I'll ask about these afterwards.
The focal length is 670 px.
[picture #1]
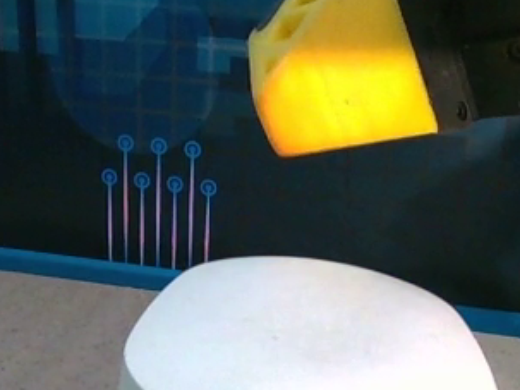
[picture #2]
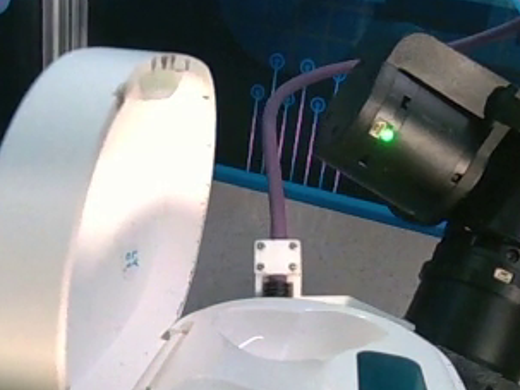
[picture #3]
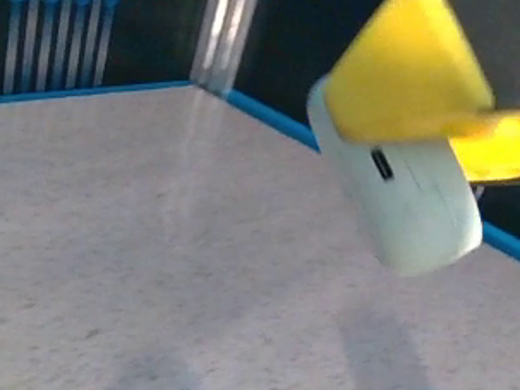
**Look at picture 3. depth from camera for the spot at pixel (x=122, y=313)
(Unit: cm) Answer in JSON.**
{"result_cm": 38.6}

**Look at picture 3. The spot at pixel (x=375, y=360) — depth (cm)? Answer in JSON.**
{"result_cm": 41.3}

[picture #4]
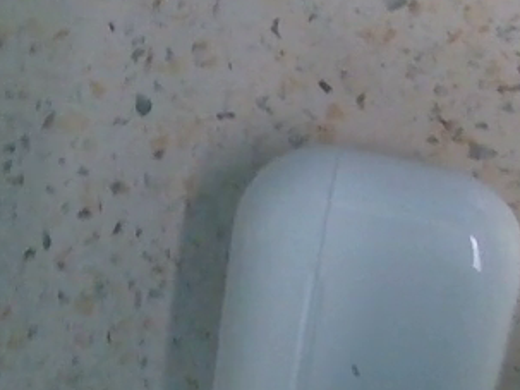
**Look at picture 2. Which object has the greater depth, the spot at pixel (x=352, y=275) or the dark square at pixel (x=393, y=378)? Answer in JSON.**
{"result": "spot at pixel (x=352, y=275)"}

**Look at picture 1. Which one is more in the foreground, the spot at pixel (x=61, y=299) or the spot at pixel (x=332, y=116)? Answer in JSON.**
{"result": "spot at pixel (x=332, y=116)"}

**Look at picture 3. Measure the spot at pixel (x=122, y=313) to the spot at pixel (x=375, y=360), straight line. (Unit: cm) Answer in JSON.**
{"result_cm": 15.8}

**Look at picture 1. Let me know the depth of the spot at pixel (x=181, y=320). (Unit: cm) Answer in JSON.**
{"result_cm": 6.9}

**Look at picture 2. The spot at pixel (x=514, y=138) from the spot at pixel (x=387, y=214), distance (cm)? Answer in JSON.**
{"result_cm": 45.4}

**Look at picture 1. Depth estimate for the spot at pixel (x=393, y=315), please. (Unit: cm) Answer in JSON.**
{"result_cm": 7.2}

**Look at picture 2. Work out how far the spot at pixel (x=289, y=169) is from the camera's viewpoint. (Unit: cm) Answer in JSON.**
{"result_cm": 79.4}

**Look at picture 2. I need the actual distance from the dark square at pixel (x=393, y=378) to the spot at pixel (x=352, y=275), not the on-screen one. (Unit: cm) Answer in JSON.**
{"result_cm": 49.3}

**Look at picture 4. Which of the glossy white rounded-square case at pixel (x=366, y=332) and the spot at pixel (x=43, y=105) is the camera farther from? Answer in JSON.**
{"result": "spot at pixel (x=43, y=105)"}

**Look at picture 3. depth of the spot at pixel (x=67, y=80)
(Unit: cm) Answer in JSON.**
{"result_cm": 70.3}

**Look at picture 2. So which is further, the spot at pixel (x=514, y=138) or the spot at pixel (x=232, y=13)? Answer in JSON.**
{"result": "spot at pixel (x=232, y=13)"}

